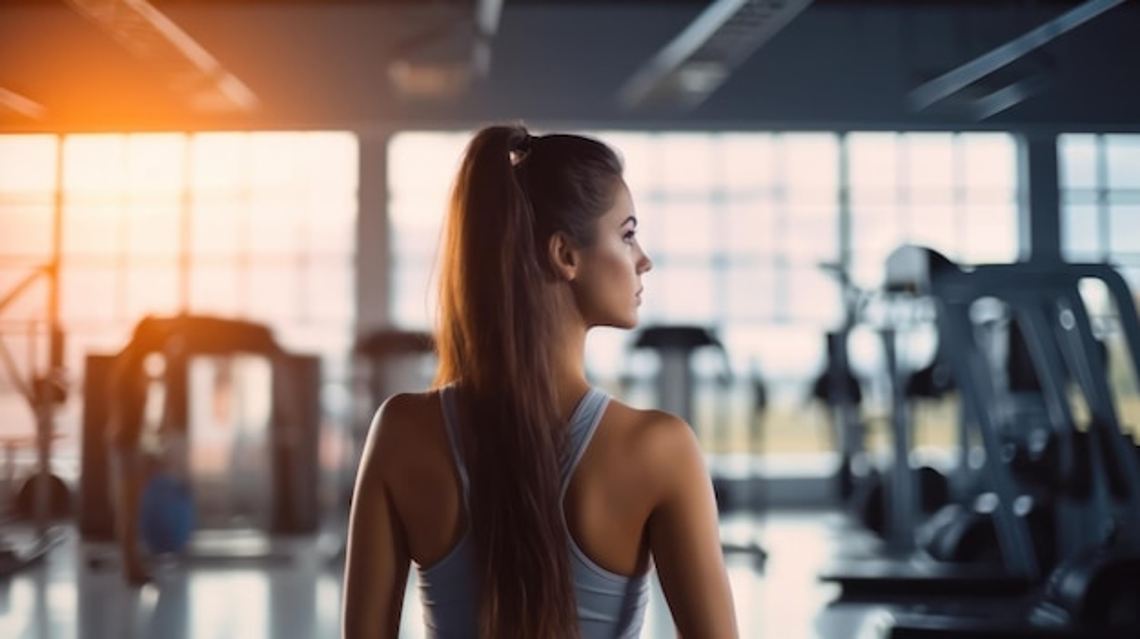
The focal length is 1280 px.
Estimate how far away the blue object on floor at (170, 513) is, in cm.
537.1
